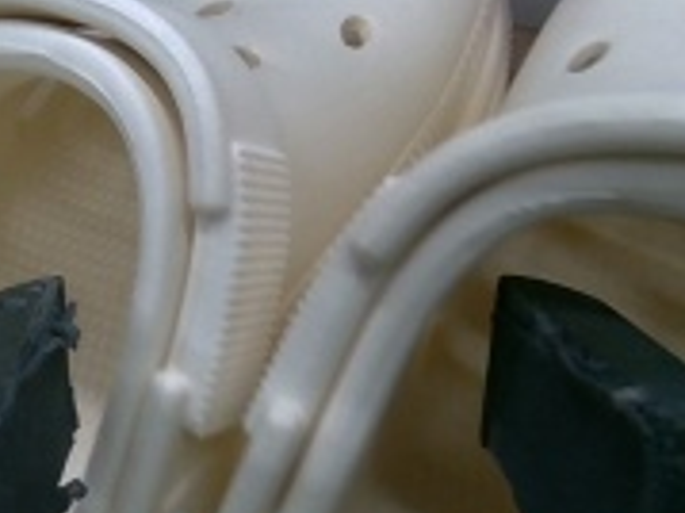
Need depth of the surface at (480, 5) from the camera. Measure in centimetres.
18.0 centimetres
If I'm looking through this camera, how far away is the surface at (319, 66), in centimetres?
14.2 centimetres
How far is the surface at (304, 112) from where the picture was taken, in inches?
5.3 inches
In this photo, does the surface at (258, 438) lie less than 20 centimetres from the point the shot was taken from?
Yep
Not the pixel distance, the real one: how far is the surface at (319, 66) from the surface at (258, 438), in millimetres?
69 millimetres
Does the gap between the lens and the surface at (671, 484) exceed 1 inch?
Yep
